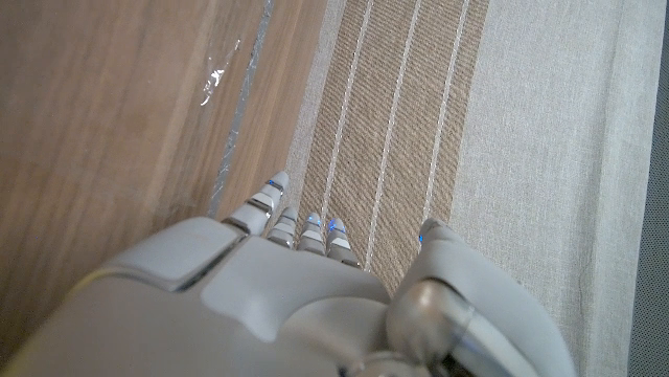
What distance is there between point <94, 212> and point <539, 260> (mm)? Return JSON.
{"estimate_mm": 670}
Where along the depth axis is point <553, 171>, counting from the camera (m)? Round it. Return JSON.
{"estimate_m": 0.50}
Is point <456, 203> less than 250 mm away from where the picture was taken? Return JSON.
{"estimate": false}
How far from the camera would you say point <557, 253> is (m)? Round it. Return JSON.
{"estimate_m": 0.48}
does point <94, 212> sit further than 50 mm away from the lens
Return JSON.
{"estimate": true}
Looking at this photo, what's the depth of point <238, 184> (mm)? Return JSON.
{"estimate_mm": 276}
